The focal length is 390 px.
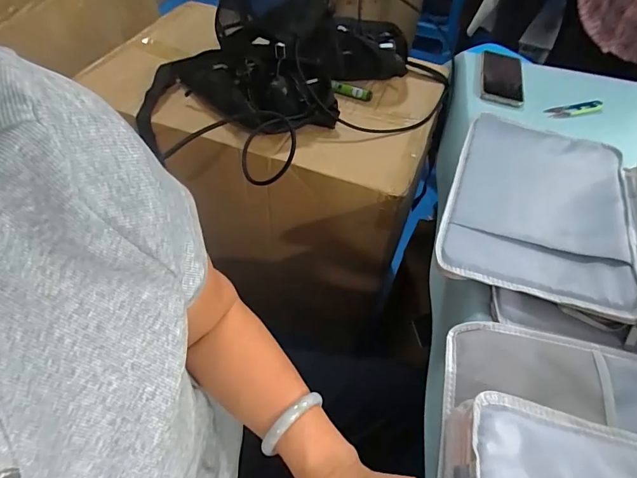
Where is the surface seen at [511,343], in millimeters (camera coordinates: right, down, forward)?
(198, 107, 379)

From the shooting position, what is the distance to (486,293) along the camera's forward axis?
1.420 ft

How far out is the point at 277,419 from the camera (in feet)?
1.120

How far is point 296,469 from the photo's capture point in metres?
0.324

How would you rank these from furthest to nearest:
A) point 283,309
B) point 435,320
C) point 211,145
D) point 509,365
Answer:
point 283,309, point 211,145, point 435,320, point 509,365

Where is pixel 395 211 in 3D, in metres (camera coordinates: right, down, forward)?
(0.122, -0.043, 0.598)

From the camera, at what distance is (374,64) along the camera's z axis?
0.720 metres

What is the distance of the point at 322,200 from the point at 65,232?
1.495 ft

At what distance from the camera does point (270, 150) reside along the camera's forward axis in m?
0.616

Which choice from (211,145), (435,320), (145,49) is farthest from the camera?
(145,49)

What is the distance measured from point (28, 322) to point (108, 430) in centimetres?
7.6

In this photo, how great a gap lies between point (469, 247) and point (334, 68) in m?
0.462

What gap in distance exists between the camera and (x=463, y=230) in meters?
0.463

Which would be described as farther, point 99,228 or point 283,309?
point 283,309

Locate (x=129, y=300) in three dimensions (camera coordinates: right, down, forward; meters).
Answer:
(-0.102, 0.034, 0.221)

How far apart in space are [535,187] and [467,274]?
183 millimetres

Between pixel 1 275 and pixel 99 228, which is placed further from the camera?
pixel 99 228

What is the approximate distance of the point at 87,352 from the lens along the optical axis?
0.678ft

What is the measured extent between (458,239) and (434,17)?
7.175ft

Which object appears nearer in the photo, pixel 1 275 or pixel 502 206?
pixel 1 275

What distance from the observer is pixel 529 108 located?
2.153 feet

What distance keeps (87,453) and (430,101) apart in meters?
0.684

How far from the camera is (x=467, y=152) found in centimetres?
53.6
